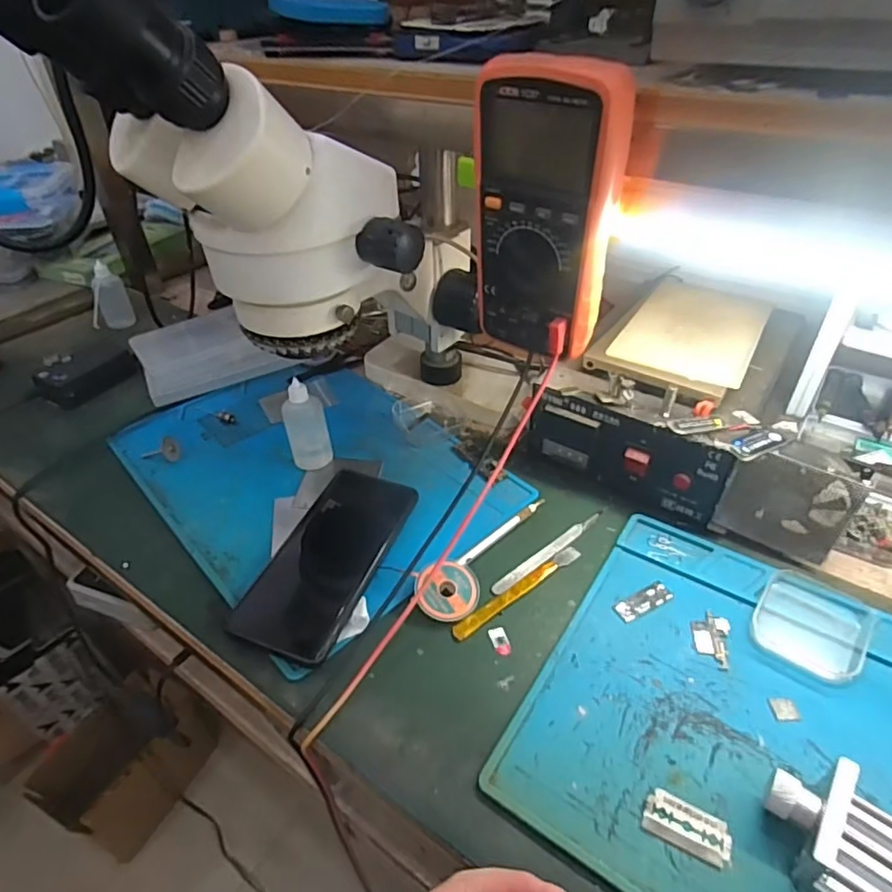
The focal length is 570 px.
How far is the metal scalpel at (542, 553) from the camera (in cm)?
44.6
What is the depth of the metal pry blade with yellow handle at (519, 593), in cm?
41.9
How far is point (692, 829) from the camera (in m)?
0.293
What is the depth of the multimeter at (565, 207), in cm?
36.4
